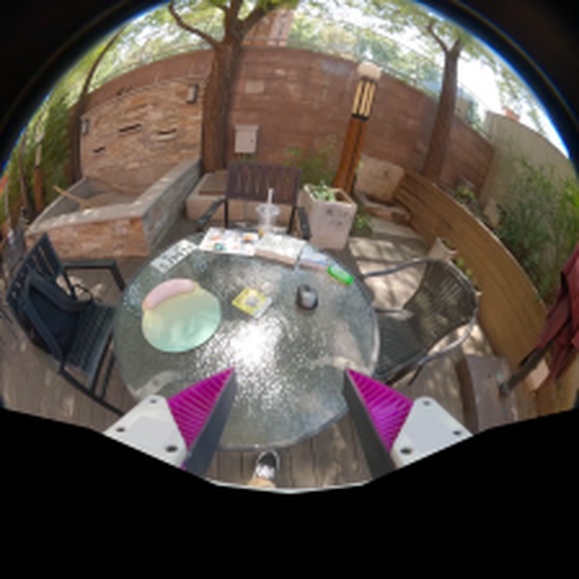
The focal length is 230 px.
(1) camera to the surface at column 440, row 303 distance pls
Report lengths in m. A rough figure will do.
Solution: about 0.98 meters
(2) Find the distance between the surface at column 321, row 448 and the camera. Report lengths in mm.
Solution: about 982 millimeters
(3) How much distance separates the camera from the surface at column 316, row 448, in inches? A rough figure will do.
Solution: about 39 inches
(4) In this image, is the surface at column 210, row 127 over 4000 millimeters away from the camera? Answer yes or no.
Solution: no
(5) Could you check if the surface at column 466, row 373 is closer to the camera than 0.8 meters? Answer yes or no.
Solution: no
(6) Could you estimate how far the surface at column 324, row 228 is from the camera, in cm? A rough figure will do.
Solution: about 208 centimeters
